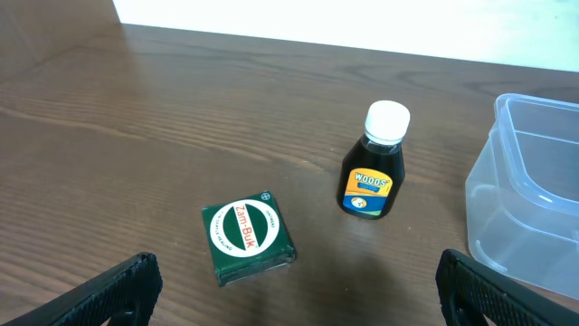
What distance along the pointing axis separates the jaws from the dark bottle? -> 0.141 m
wrist cam: the white cap above or below the jaws' center line, how far -> 0.010 m up
Measured only along the gripper's pointing direction, how far away from the fingertips is the white cap? -> 0.138 m
How far apart sideways are the gripper tips and the dark bottle, and in what direction? -> 0.066 m right
The white cap sits on which side of the fingers, left or right? -> right
